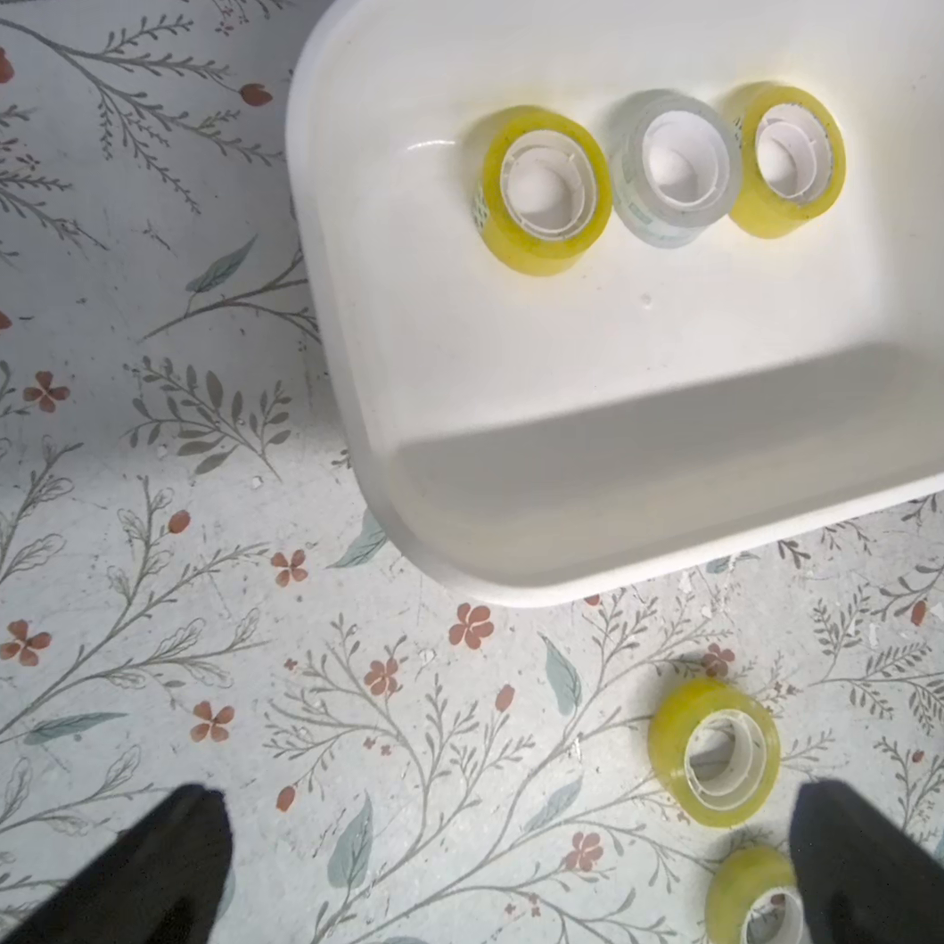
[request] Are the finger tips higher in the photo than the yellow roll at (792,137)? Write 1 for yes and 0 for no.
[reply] 0
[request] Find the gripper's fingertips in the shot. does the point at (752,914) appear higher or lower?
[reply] lower
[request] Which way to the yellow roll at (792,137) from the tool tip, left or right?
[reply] right
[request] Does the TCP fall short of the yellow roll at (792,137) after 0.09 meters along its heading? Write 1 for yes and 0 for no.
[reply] 1
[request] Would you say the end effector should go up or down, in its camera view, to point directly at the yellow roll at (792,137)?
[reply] up
